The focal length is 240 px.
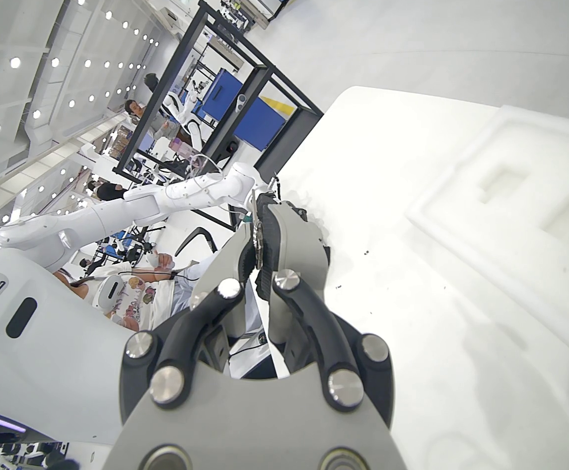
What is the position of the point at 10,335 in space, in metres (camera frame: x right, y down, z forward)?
(-0.388, 0.146, 0.285)

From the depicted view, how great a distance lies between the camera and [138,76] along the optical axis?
4959 mm

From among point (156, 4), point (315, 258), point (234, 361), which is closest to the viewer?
point (315, 258)

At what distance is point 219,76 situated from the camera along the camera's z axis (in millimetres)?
1639

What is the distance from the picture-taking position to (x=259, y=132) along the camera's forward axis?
6.883 feet

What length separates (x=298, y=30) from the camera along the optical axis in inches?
131.86

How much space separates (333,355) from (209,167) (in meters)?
1.155

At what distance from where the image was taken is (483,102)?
3.245ft

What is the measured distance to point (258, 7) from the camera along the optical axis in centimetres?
422.1

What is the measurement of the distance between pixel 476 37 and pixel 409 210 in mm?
1468

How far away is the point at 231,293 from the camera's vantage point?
0.272 ft

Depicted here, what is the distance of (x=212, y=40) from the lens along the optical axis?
3491 mm

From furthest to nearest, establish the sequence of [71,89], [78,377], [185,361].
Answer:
[71,89] > [78,377] > [185,361]

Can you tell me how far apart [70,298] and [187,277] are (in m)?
0.634

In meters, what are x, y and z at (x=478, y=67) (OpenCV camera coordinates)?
(0.926, -0.787, 1.058)

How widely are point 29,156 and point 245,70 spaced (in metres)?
4.296

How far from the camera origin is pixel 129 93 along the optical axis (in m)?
4.997

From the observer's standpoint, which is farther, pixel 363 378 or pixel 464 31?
pixel 464 31

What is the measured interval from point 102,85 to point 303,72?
5.045m

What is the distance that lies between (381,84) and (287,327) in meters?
1.881

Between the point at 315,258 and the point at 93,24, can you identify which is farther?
the point at 93,24

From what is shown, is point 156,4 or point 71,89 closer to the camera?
point 71,89

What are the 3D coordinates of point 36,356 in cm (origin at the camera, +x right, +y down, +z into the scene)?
(-36.8, 18.4, 30.8)
